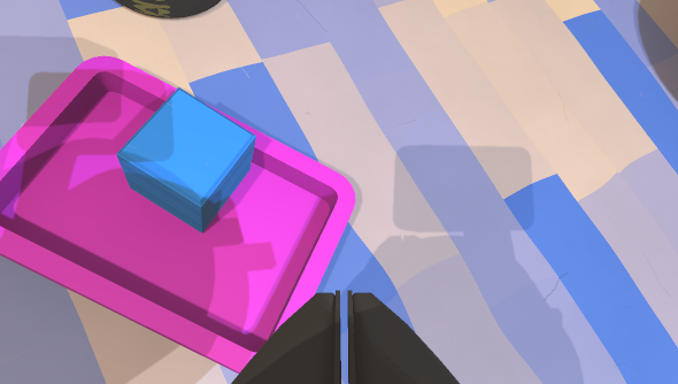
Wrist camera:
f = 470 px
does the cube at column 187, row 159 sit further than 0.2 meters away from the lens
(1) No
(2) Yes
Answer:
(1)
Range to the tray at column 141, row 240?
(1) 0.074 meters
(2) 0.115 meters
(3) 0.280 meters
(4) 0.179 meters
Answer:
(4)
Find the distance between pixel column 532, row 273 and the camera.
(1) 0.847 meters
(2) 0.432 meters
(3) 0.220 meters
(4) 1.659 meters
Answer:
(3)
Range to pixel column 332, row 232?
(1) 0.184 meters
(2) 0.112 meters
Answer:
(1)
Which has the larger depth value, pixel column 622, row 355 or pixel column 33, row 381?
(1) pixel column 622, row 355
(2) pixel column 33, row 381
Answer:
(1)
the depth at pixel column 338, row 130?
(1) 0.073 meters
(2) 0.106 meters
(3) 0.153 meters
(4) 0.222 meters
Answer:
(4)
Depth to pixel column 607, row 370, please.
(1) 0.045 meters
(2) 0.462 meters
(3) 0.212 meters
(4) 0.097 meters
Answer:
(3)
